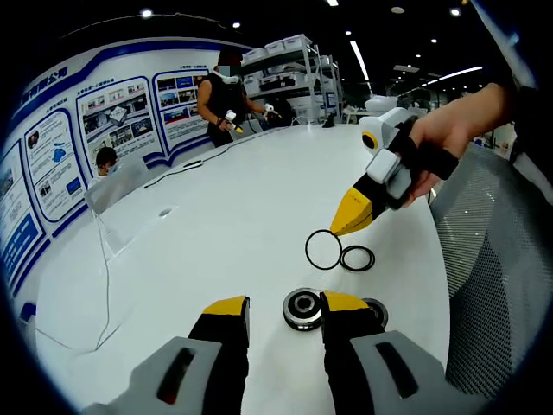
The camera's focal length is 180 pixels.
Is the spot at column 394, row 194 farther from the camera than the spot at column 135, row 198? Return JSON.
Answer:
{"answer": false}
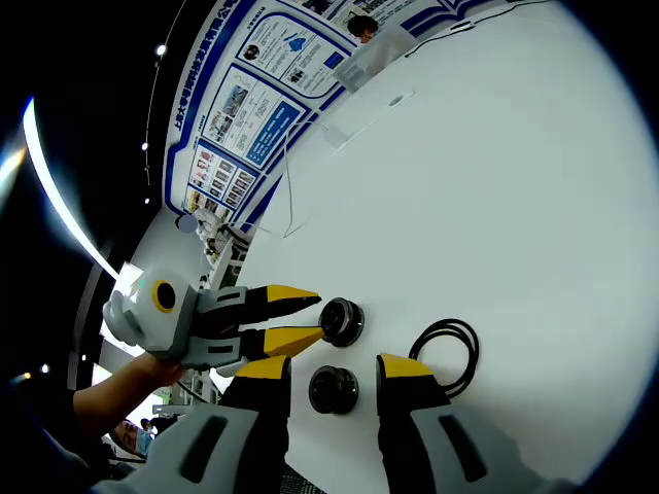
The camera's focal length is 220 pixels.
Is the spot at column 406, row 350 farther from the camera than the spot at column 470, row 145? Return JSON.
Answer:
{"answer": false}
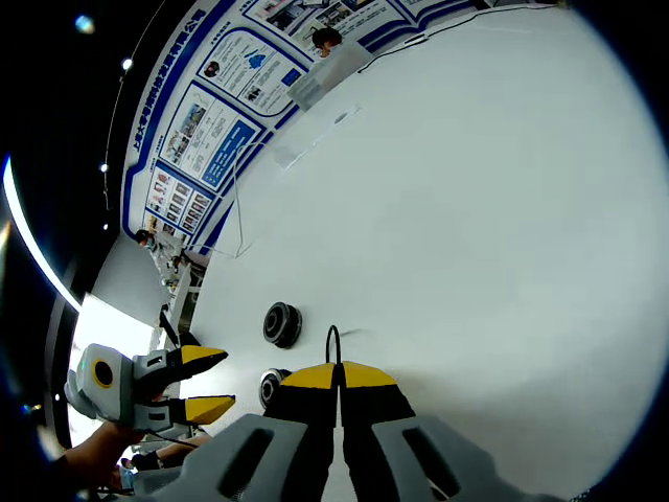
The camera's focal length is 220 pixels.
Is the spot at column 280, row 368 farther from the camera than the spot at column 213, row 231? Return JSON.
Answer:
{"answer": false}
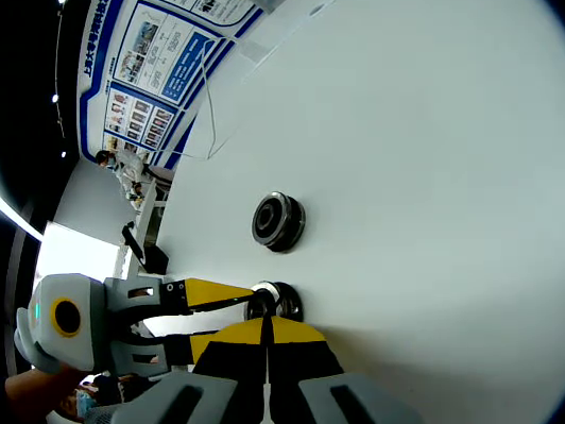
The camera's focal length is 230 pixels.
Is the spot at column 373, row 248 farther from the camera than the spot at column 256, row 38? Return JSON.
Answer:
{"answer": false}
